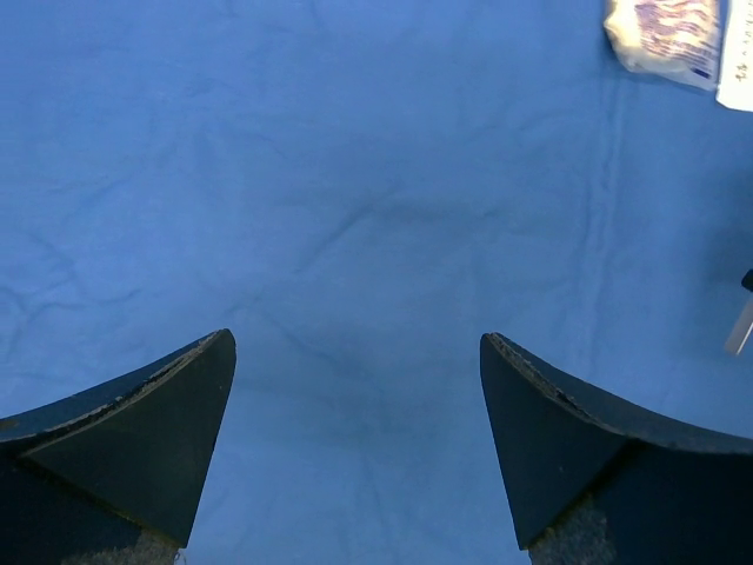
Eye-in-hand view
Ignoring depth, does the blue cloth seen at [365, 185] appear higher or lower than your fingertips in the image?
Higher.

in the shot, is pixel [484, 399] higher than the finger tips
No.

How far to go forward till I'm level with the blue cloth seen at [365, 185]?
Approximately 173 millimeters.

